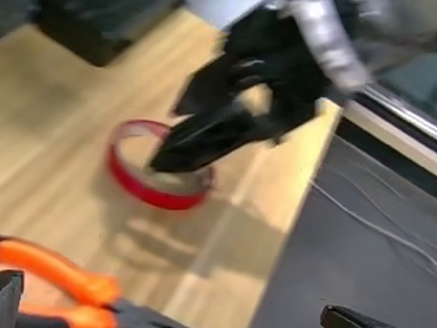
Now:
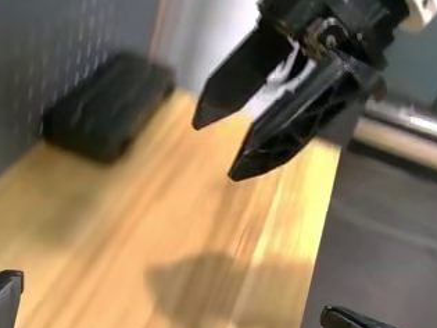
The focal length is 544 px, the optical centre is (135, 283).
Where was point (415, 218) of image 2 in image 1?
[384, 209]
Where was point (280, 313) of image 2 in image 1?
[256, 250]
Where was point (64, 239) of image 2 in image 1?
[40, 128]
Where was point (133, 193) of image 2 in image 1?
[122, 100]
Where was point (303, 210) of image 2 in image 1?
[294, 156]
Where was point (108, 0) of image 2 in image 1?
out of view
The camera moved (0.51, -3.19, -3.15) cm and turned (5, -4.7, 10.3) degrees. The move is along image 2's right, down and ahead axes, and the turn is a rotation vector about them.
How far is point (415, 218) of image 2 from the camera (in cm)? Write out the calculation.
Same point in image 1: (384, 209)
Lens distortion: too large to triangulate
Depth by eye: about 157.6 cm
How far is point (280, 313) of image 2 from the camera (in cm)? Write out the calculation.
Same point in image 1: (256, 250)
Lens distortion: small
With the camera's turn undone = (256, 250) rotated by (-5, 4.7, -10.3) degrees = (299, 272)
Shift in y = 272 - 313 = -41 px
Pixels from centre = 272 - 283 = -11 px
Depth = (focal length * move down - pixels from centre * move ahead) / shift = (544 * (-3.19) - (-11) * (-3.15)) / (-41) = (-1735.36 - 34.65) / (-41) = -1770.01 / (-41) = 43.2 cm
